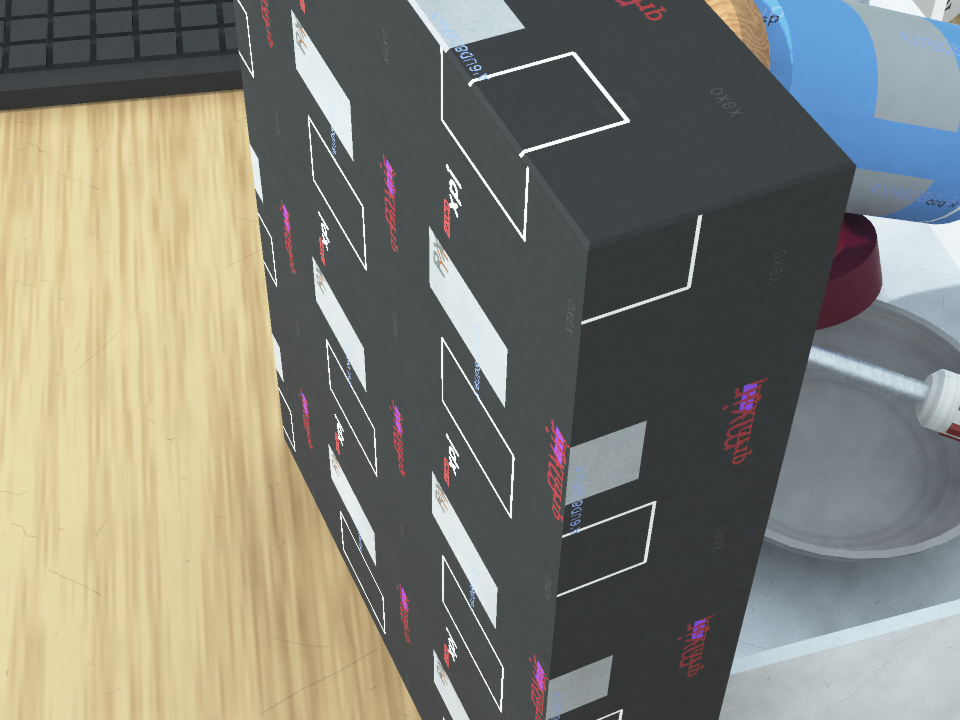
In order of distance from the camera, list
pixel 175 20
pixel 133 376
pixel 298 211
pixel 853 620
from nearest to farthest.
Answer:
pixel 298 211
pixel 853 620
pixel 133 376
pixel 175 20

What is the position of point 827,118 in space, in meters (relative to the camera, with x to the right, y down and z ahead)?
(0.112, -0.078, 0.522)

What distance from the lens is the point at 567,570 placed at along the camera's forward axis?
0.34 metres

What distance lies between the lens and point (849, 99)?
20.66 inches

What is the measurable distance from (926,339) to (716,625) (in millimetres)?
247

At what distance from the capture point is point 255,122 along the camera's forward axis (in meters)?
0.47

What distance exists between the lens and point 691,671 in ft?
1.30

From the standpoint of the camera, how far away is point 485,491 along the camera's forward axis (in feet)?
1.20

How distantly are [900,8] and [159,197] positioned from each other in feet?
1.03

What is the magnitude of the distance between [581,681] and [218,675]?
7.51 inches

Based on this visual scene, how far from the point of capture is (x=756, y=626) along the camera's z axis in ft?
1.77

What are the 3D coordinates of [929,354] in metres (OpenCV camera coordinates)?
(0.165, -0.002, 0.593)

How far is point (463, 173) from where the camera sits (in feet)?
1.02

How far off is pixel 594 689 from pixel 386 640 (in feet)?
0.53

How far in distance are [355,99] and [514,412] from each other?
8.6cm

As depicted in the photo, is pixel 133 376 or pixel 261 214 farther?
pixel 133 376

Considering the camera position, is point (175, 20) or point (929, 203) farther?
point (175, 20)

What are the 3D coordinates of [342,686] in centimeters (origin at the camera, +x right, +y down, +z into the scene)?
(-4.5, 10.6, 52.5)

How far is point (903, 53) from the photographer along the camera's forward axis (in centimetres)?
54.0

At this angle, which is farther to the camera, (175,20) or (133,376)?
(175,20)

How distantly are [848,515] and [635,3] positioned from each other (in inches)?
11.84

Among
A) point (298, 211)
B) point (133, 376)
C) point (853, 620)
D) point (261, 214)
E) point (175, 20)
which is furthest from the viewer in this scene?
point (175, 20)

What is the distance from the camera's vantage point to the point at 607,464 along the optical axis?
0.31m
